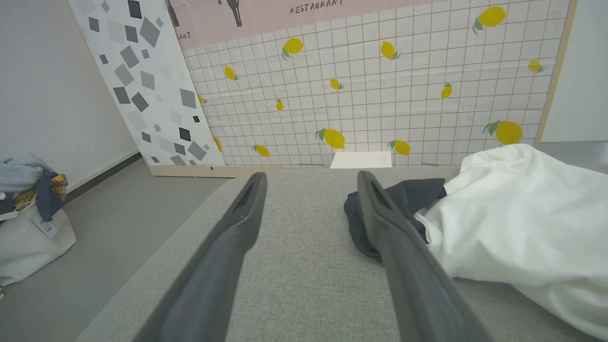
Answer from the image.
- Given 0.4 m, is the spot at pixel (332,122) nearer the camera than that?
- no
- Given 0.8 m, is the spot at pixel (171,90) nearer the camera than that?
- no
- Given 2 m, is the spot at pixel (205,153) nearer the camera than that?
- yes
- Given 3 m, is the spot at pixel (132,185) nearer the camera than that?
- yes
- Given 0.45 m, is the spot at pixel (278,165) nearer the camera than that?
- no
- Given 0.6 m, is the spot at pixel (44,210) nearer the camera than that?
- no
